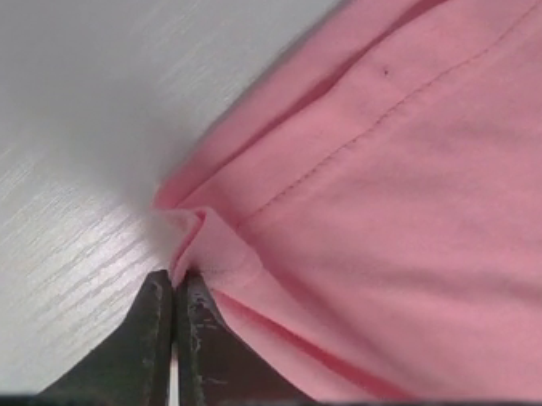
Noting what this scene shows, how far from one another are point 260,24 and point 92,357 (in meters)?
0.089

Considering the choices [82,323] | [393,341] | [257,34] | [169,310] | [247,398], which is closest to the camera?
[247,398]

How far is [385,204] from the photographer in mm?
174

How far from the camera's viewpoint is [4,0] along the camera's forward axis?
126 mm

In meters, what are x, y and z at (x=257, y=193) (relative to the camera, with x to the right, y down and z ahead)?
(-0.004, -0.002, 0.164)

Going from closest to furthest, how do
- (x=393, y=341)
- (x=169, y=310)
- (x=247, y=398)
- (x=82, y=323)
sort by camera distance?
(x=247, y=398) → (x=169, y=310) → (x=82, y=323) → (x=393, y=341)

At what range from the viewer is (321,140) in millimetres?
161

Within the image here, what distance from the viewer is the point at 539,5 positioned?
15.8 centimetres

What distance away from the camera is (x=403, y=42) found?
0.155 meters

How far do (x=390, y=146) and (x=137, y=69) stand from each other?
0.227 feet

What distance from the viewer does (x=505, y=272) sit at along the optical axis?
19.5 centimetres

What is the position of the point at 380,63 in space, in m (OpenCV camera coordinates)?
(0.026, -0.034, 0.155)

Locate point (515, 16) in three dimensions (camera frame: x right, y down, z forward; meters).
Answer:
(0.059, -0.045, 0.158)

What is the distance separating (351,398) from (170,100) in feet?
0.399

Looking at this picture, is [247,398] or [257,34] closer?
[247,398]

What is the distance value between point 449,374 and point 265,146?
0.359ft

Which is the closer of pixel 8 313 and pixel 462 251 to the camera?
pixel 8 313

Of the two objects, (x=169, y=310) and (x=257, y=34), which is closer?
(x=169, y=310)

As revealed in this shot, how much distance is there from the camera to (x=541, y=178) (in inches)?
7.17

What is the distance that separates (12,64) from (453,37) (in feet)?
0.350

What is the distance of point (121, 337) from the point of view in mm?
96

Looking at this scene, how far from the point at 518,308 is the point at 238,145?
0.360ft

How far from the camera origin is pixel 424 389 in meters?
0.214
